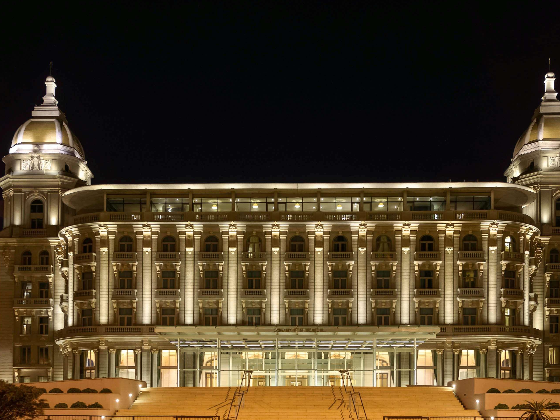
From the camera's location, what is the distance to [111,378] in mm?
68260

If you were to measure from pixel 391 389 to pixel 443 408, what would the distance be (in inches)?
241

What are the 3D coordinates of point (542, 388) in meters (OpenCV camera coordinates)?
(19.12, 12.96, 69.87)

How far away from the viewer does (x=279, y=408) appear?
2605 inches

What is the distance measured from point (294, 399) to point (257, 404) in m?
2.96

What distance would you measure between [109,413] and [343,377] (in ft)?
65.4

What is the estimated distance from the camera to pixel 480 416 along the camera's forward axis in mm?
60821

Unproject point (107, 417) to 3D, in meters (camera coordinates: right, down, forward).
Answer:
(-11.43, 13.75, 63.83)

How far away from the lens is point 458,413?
66.3m

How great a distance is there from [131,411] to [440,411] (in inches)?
839

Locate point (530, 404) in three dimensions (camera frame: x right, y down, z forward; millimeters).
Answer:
(13629, 10608, 52294)

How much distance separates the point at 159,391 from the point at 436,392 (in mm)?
20961

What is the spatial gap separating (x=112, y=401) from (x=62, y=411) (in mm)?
4608

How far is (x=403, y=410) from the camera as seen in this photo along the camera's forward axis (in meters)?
66.6

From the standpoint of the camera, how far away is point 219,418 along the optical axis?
54467 millimetres

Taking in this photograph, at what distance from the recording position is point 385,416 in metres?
58.7

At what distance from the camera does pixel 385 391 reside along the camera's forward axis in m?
72.1

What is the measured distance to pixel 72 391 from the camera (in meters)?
67.3
